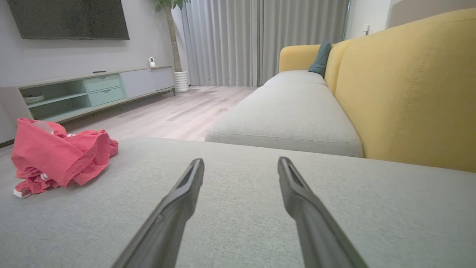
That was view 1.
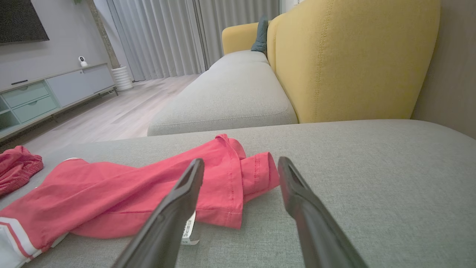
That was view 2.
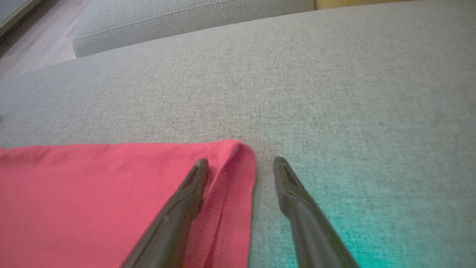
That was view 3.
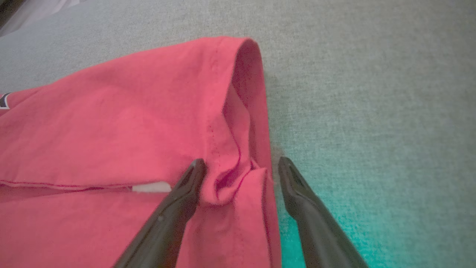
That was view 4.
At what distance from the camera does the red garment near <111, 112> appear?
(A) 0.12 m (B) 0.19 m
(A) 0.12 m

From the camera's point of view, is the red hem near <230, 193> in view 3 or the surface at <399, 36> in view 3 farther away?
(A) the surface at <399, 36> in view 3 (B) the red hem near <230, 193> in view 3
(A) the surface at <399, 36> in view 3

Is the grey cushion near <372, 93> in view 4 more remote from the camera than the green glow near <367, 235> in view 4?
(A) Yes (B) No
(A) Yes

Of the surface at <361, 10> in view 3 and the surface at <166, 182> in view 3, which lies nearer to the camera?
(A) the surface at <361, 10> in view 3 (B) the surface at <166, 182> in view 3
(B) the surface at <166, 182> in view 3

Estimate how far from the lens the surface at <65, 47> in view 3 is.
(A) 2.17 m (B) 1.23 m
(B) 1.23 m

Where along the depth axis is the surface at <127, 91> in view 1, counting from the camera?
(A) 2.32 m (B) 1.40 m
(A) 2.32 m

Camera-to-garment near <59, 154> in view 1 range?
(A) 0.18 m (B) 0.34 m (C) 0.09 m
(B) 0.34 m

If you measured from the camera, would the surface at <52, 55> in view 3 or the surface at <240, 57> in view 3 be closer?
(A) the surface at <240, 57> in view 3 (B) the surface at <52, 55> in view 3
(A) the surface at <240, 57> in view 3

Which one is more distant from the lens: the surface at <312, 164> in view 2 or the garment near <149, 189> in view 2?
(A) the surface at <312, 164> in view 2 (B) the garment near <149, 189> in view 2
(A) the surface at <312, 164> in view 2

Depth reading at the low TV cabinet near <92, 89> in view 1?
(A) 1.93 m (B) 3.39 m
(A) 1.93 m

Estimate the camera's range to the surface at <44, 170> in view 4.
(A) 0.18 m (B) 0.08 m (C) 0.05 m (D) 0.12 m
(D) 0.12 m

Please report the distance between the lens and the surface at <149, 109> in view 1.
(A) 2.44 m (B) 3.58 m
(A) 2.44 m

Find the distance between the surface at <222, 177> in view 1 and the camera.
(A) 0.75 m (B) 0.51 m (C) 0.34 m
(C) 0.34 m

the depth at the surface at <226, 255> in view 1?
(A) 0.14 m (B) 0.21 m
(B) 0.21 m

